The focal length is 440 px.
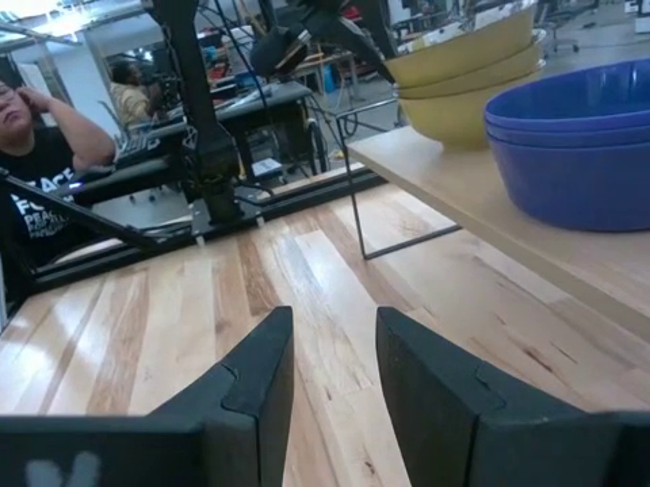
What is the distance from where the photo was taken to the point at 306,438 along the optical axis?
33.3 cm

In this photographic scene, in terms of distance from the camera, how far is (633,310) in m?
0.171

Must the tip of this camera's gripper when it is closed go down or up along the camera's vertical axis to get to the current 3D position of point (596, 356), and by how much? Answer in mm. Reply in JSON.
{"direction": "down", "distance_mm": 68}

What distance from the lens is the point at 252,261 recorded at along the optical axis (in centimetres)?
64.4

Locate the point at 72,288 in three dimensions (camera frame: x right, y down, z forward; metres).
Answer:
(-0.428, 0.077, 0.709)

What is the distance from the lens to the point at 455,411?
65mm

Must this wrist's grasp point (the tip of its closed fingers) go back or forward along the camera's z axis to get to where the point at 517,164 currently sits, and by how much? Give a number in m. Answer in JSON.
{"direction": "forward", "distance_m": 0.114}

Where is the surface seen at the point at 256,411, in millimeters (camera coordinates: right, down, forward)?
(-9, 23, 59)

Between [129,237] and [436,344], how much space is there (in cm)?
74.8

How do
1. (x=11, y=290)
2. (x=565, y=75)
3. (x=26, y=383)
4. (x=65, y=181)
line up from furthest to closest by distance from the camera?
1. (x=65, y=181)
2. (x=11, y=290)
3. (x=26, y=383)
4. (x=565, y=75)

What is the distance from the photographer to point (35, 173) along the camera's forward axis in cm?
136.1

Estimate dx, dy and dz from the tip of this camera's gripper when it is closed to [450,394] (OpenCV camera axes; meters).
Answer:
(0.016, 0.003, -0.043)

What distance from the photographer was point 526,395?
0.212ft

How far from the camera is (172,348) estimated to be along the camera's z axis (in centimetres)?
48.2

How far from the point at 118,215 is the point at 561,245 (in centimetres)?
120.6

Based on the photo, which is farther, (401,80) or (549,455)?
(401,80)

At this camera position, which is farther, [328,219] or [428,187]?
[328,219]

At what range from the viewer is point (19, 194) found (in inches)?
25.79

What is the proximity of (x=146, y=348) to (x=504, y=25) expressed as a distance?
1.521 ft

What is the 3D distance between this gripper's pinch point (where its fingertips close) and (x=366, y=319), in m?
0.353

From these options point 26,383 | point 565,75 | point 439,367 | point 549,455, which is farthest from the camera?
point 26,383

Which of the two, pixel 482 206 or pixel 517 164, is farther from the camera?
pixel 482 206

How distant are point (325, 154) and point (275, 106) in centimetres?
42.9

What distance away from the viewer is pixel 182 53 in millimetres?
606

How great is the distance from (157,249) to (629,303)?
707 mm

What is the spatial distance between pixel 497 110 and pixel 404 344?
0.711 feet

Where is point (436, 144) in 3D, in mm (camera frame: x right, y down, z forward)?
(105, -94, 425)
